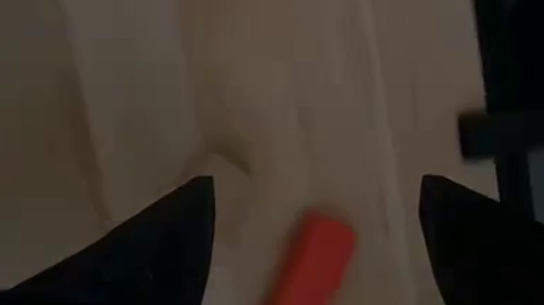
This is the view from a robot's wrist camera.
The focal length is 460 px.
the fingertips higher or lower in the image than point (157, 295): higher
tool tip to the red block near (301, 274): 0.13m
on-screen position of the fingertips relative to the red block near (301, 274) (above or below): above
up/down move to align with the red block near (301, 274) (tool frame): down: 0.09m
